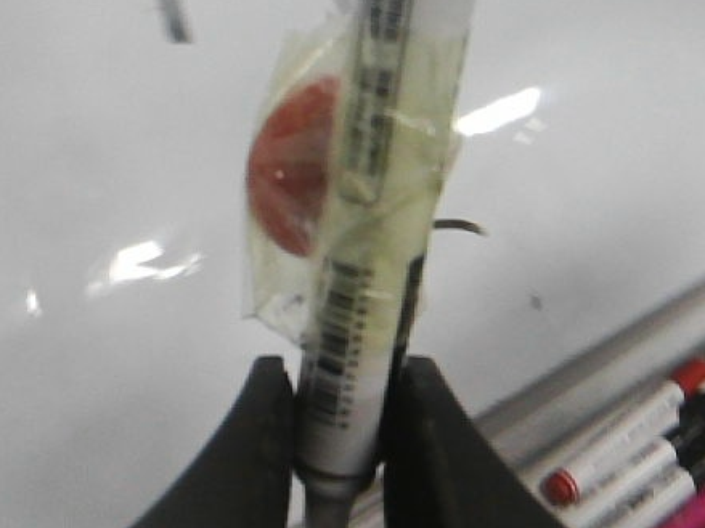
depth at the marker at (386,125):
0.091m
the point at (639,211) z distance from camera:
0.267m
farther from lens, the point at (140,496) or the point at (339,438):
the point at (140,496)
nearer the camera, the point at (400,146) or the point at (567,134):
the point at (400,146)
camera distance the point at (530,191) minus the point at (368,183):
0.149m
